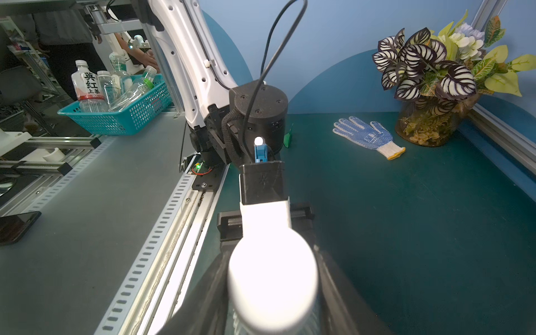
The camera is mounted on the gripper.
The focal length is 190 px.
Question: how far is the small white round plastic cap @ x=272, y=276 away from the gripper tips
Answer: 1.9 cm.

